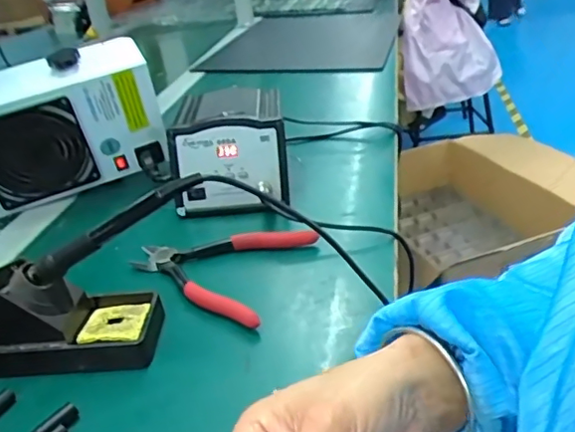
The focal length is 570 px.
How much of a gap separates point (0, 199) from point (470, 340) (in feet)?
1.99

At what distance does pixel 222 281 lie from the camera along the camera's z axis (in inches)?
21.60

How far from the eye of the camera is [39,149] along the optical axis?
0.67m

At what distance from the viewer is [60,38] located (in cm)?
210.5

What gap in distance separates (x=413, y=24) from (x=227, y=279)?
6.878 ft

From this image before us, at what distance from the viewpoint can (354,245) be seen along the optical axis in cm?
57.2

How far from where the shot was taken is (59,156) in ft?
2.23

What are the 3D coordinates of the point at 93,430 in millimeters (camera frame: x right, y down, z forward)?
(-136, 150, 399)

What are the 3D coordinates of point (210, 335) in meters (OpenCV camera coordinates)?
(-0.064, 0.099, 0.471)

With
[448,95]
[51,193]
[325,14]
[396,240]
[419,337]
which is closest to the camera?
[419,337]

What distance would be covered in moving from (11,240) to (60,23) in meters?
1.64

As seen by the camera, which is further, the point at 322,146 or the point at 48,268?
the point at 322,146

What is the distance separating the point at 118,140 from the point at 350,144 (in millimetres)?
333

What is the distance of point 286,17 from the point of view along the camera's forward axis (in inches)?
76.20

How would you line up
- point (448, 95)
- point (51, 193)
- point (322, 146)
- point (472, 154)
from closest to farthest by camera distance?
point (51, 193), point (322, 146), point (472, 154), point (448, 95)

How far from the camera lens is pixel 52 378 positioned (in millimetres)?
449

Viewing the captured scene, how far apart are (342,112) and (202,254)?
0.54 m

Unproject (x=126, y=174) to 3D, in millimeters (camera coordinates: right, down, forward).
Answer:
(-210, -54, 748)

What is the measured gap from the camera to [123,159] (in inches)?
28.87

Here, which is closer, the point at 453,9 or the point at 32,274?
the point at 32,274

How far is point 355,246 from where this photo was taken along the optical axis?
1.874 ft

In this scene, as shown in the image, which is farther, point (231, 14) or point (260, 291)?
point (231, 14)

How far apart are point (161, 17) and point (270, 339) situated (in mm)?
2004
